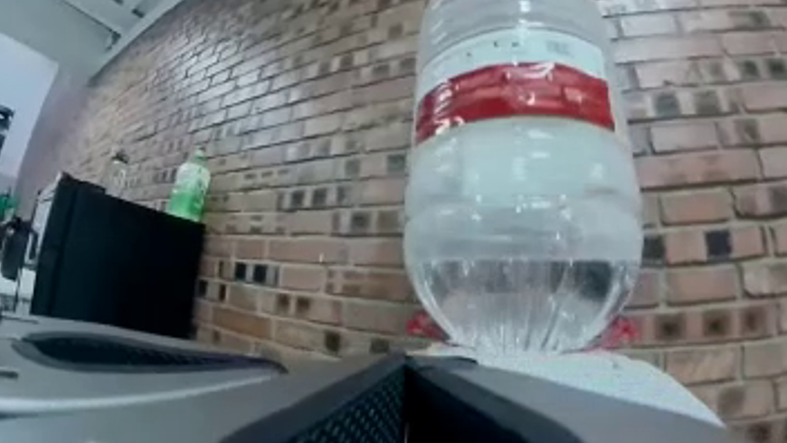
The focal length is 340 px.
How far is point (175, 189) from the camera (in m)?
0.854
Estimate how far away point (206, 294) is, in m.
0.817
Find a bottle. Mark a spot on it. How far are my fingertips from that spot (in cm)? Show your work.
Where the fingertips would meet: pixel (384, 343), depth ~ 10.7 cm
Bottle: pixel (522, 195), depth ~ 25.1 cm
Ahead = object depth - fingertip depth = 25.1 - 10.7 = 14.4 cm
Right of the fingertips ~ 9.6 cm
Down from the fingertips ~ -4.5 cm
Total distance = sqrt(ahead**2 + right**2 + down**2) = sqrt(14.4**2 + 9.6**2 + (-4.5)**2) = 17.9 cm
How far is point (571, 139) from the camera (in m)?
0.255
